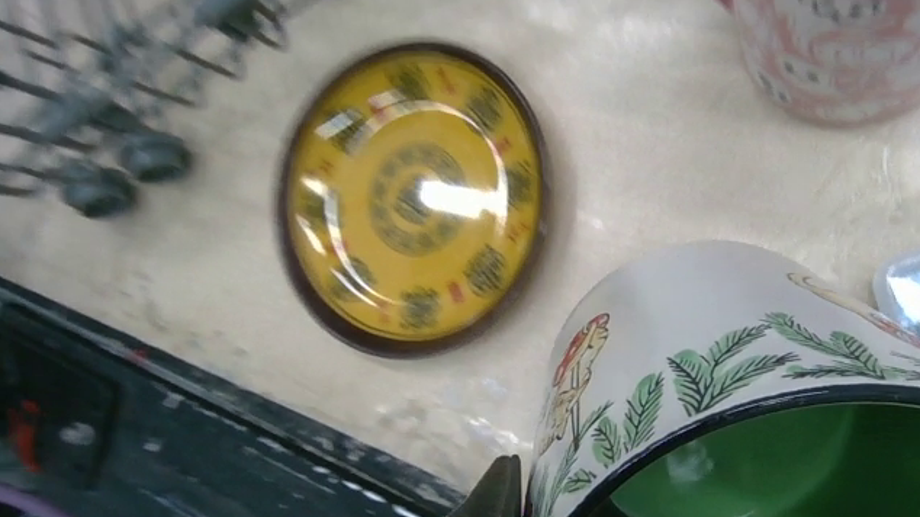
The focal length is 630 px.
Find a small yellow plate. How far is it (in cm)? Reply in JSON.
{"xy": [412, 190], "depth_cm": 31.4}
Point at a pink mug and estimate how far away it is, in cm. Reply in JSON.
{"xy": [861, 26], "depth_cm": 16.1}
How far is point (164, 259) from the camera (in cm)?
37.5
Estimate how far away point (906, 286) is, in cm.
24.0
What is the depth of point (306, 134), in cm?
32.0
